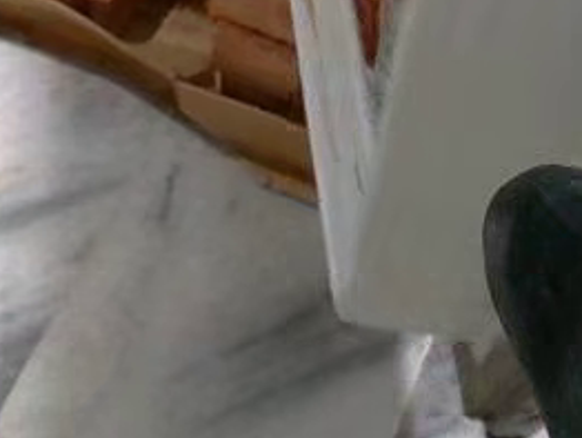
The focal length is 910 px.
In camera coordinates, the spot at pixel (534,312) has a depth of 9.6 centimeters.
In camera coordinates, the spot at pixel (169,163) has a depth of 86.9 centimeters.
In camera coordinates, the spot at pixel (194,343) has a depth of 78.9 centimeters.
